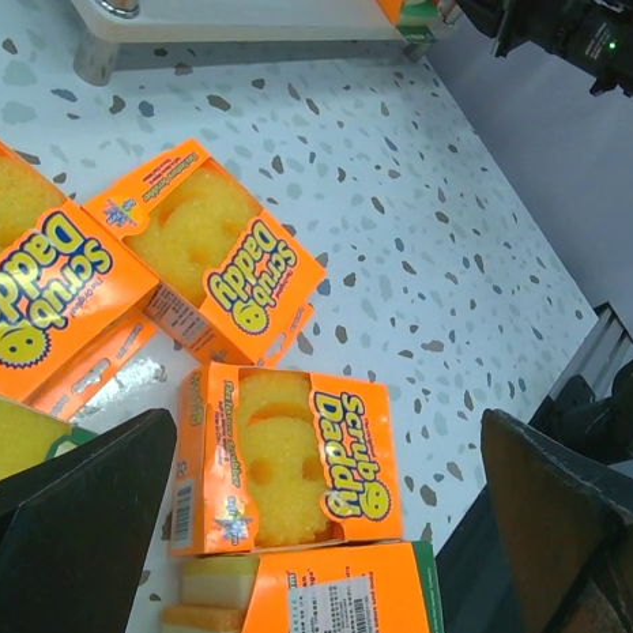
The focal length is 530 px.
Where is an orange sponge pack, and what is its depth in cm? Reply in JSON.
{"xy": [238, 279], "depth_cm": 33.8}
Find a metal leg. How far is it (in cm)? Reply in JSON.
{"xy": [95, 53], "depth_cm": 35.8}
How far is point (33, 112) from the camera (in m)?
0.341
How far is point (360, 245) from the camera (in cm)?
48.9
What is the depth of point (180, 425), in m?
0.313
